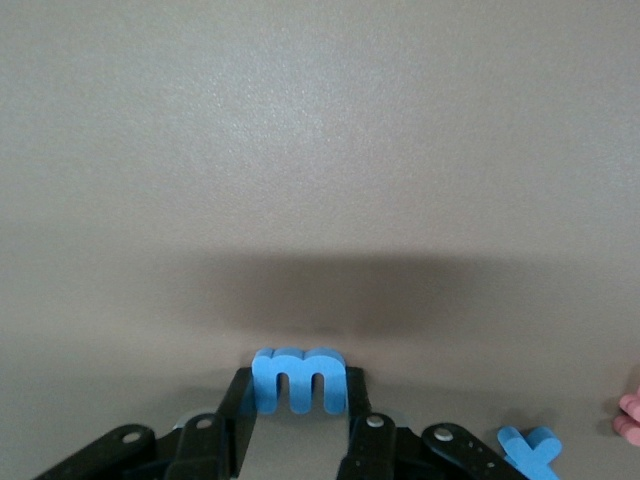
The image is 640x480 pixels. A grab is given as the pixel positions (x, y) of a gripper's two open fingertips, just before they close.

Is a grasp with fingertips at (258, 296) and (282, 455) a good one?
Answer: Yes

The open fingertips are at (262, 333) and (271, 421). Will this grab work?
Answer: Yes

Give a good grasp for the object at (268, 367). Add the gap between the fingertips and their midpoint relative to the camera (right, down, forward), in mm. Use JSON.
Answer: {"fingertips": [[233, 345], [362, 402]], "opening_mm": 56, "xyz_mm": [-10, 52, 153]}

